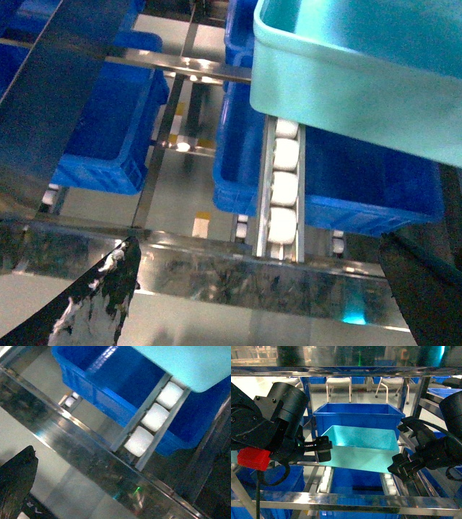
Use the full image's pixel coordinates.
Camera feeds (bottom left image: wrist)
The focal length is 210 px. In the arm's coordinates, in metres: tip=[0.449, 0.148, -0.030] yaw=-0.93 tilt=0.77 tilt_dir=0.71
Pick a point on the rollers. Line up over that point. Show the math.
Rollers: at (157, 414)
Going straight down, the gripper lands at: (123, 455)
Gap right in the image ≈ 0.041 m
Gap up in the image ≈ 0.048 m
Image right, in the arm's axes = (cos(yaw), sin(yaw)) = (cos(-0.93), sin(-0.93)) = (0.598, -0.802)
Image up, in the arm's axes = (-sin(yaw), cos(yaw)) = (0.802, 0.598)
Move = gap right × image right + gap up × image up = 0.041 × (0.598, -0.802) + 0.048 × (0.802, 0.598) = (0.063, -0.004) m
Target = tip + move = (0.449, 0.148) + (0.063, -0.004) = (0.512, 0.144) m
Length of the move = √(0.063² + (-0.004)²) = 0.063 m
Lined up before moving (within 0.02 m)? 0.063 ≥ 0.02, so no
